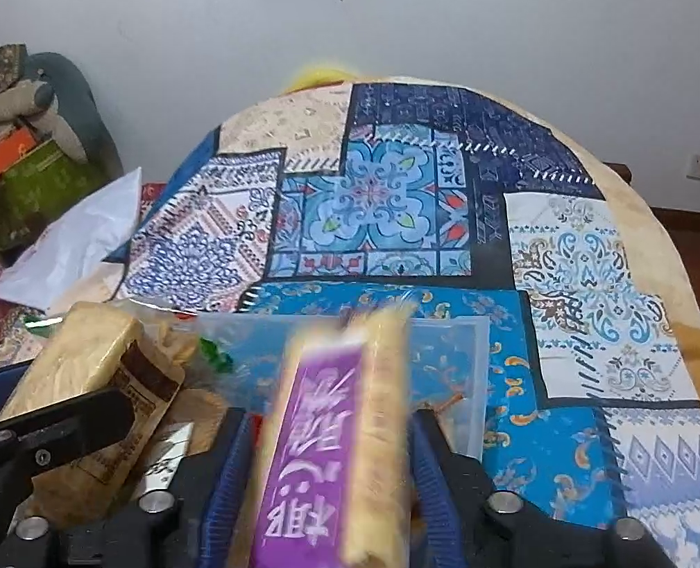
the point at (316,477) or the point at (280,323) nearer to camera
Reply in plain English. The point at (316,477) and the point at (280,323) differ in depth, and the closer of them is the point at (316,477).
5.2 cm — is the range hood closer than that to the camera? I can't see the range hood here.
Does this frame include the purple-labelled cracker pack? yep
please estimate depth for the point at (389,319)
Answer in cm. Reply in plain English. The camera depth at the point at (389,319) is 12.5 cm.
